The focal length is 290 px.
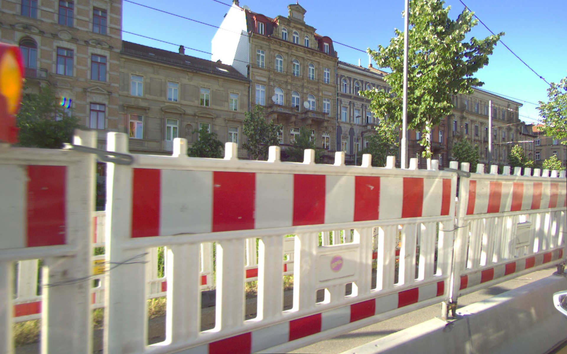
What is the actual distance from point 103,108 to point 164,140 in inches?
209

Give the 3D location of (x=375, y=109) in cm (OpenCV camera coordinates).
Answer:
(224, -167, 728)

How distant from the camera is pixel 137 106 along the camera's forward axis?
25576mm

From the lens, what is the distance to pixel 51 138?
1769cm

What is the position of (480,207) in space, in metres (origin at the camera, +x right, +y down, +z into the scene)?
(1.55, 0.22, 2.31)

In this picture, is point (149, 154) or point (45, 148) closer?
point (45, 148)

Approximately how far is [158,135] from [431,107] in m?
24.9

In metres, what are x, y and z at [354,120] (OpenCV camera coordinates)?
(9.36, -7.71, 39.74)

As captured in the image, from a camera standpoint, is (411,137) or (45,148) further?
(411,137)

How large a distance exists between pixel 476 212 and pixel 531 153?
8366 centimetres

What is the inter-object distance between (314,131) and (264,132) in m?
21.1

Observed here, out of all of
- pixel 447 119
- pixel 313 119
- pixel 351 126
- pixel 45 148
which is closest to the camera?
pixel 45 148

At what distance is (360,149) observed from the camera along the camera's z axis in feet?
113

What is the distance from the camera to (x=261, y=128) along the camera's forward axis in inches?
630

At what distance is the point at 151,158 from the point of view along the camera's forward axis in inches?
1042

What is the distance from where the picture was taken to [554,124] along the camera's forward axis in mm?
12115

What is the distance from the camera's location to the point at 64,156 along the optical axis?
23.1 metres

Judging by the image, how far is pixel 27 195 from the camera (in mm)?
15994

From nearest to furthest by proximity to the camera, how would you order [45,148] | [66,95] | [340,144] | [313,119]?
[45,148] → [66,95] → [313,119] → [340,144]

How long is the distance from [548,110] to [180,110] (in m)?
26.0

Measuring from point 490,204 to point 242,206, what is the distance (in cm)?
1110

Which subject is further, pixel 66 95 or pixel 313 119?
pixel 313 119

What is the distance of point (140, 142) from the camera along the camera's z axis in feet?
84.5
